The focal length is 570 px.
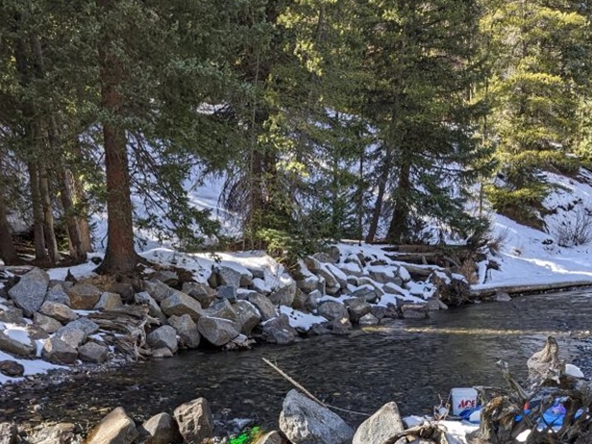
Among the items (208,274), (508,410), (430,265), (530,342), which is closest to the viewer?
(508,410)

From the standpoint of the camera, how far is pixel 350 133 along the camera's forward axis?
16.8m

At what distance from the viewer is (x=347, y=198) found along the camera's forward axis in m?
20.1

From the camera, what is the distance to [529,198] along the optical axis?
996 inches

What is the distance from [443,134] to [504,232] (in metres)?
6.75

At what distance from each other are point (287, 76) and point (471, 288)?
9568mm

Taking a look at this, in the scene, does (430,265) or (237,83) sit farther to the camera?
(430,265)

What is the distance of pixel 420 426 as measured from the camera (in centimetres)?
607

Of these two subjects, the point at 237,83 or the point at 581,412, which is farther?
the point at 237,83

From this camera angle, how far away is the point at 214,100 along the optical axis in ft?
42.7

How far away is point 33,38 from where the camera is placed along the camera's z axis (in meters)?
11.8

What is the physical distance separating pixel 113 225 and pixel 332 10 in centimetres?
814

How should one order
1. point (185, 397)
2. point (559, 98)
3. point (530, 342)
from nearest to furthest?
1. point (185, 397)
2. point (530, 342)
3. point (559, 98)

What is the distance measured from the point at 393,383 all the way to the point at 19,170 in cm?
1023

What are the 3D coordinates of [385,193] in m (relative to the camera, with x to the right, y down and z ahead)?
(3.46, -1.09, 21.74)

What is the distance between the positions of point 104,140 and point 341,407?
307 inches

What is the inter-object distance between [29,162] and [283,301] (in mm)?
6753

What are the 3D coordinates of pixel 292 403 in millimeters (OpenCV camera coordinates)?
(-41, 2211, 6899)

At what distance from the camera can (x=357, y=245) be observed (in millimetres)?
19417

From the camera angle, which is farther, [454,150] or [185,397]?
[454,150]

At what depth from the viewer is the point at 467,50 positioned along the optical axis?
1953 cm

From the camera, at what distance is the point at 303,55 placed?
597 inches

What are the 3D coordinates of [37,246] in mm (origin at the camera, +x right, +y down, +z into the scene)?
(-6271, 593, 13696)
